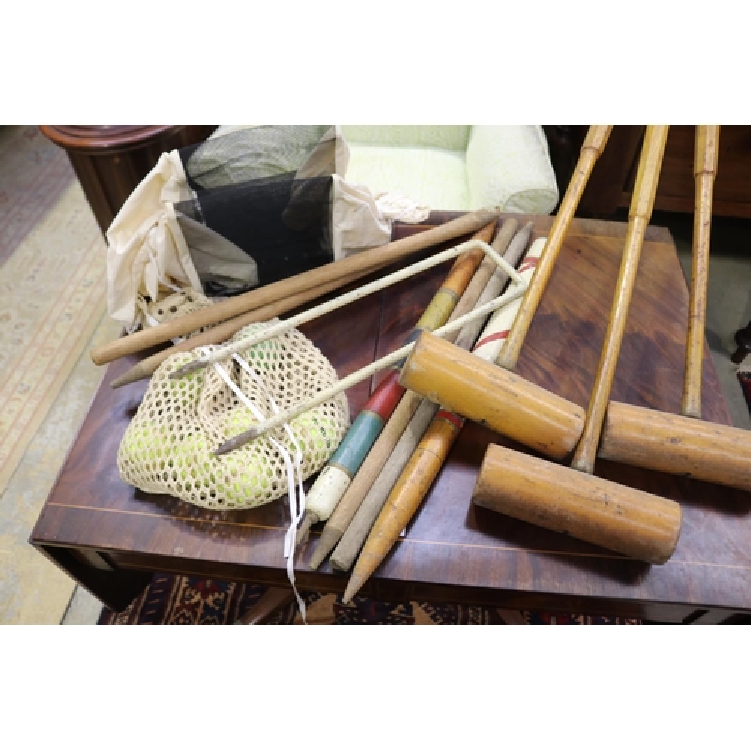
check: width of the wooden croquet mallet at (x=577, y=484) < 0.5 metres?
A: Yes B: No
A

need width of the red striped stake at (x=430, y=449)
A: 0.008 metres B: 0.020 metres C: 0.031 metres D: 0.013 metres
C

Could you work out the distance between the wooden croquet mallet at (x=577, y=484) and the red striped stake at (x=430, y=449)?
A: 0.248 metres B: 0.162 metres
B

